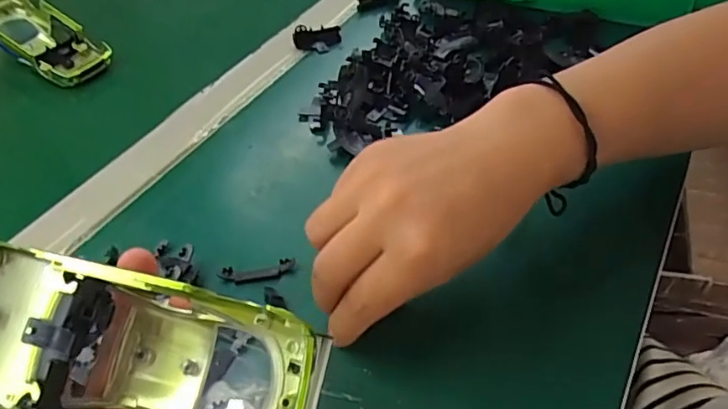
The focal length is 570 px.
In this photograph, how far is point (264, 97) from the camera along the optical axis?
43.5cm

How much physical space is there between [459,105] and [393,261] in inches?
7.33

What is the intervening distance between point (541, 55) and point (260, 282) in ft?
0.859

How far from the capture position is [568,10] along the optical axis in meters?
0.492

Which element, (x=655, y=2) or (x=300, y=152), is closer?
(x=300, y=152)

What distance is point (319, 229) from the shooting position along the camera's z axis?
260mm

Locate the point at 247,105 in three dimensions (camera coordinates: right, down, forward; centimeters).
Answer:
(-8.7, -7.5, 42.8)

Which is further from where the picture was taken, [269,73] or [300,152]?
[269,73]

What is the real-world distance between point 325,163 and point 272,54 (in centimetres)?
14.1

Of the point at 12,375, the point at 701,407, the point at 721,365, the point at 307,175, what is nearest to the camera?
the point at 12,375

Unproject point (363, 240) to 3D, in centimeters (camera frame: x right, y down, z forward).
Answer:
(0.0, 1.5, 24.0)

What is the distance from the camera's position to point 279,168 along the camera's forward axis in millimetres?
397

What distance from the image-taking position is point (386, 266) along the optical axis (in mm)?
238

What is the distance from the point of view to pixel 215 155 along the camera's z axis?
392 millimetres

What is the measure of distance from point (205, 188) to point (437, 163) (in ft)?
0.627

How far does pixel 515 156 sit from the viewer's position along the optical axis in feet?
0.863

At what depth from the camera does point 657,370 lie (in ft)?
1.536

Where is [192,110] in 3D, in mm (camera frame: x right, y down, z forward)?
(-128, -71, 425)

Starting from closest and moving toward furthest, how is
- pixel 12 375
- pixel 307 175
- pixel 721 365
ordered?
pixel 12 375, pixel 307 175, pixel 721 365

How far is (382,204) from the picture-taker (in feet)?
0.783

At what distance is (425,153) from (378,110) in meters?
0.170

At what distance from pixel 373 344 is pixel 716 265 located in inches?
32.79

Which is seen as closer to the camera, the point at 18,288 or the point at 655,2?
the point at 18,288
